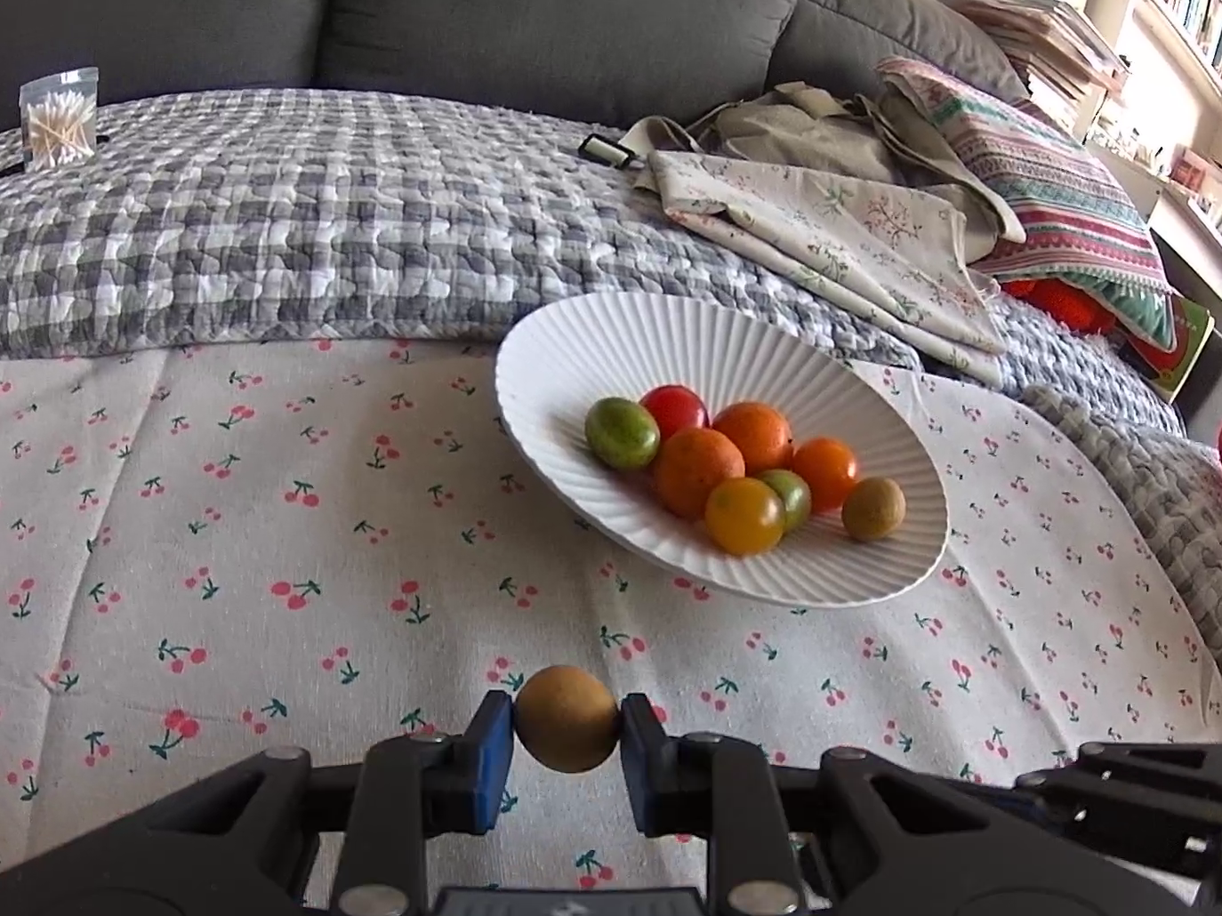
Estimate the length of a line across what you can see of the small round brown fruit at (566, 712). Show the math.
Real size ≈ 2.4 cm
Opposite edges: (566, 666), (566, 772)
Size in the image = 772 - 666 = 106 px
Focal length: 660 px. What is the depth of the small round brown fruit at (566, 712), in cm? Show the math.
Distance from the camera = focal length · real size / size in the image = 660 · 2.4 / 106 = 14.9 cm
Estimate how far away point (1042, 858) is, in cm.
5.3
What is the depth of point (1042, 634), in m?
0.284
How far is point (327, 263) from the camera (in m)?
0.310
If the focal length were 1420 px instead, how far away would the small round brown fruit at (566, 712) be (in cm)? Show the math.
Distance from the camera = focal length · real size / size in the image = 1420 · 2.4 / 106 = 32.2 cm
